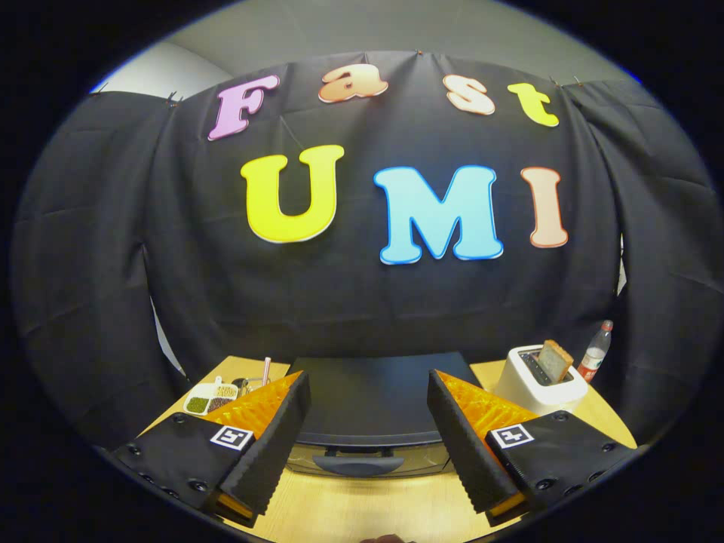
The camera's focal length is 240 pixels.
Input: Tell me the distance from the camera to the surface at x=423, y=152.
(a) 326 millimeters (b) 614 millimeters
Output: (b) 614 millimeters
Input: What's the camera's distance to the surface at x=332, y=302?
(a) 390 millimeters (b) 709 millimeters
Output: (b) 709 millimeters
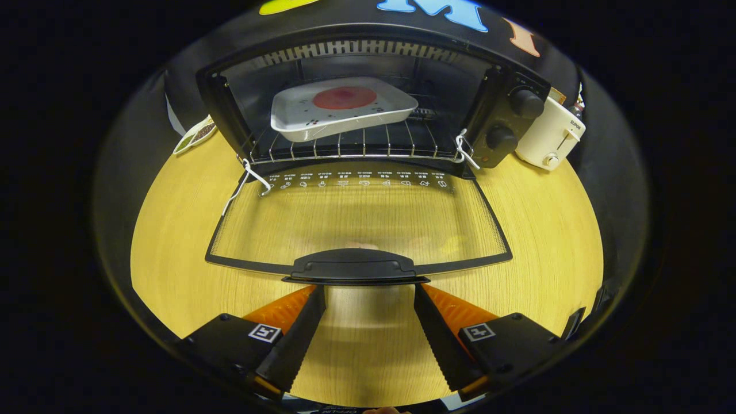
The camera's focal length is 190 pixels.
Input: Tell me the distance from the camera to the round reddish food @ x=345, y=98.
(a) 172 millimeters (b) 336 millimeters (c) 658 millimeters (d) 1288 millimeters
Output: (a) 172 millimeters
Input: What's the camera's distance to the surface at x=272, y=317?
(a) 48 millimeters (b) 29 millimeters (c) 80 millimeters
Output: (c) 80 millimeters
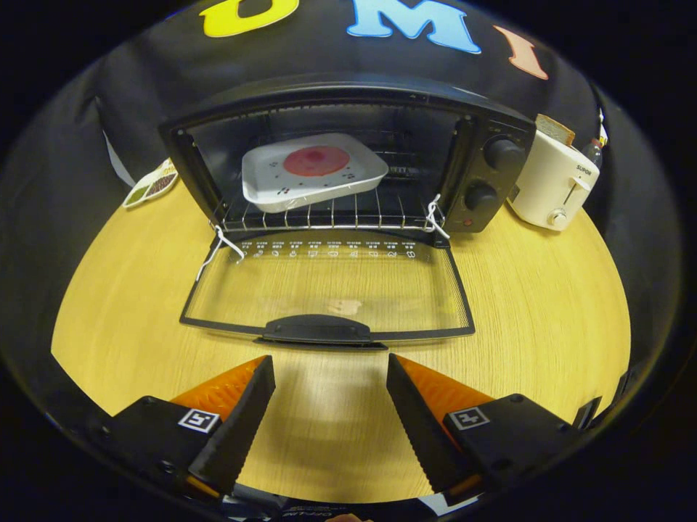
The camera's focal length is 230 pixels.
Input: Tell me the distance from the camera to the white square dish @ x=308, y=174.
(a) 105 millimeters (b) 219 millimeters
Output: (b) 219 millimeters
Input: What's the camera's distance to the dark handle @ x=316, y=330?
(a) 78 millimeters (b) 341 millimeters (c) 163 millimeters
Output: (c) 163 millimeters
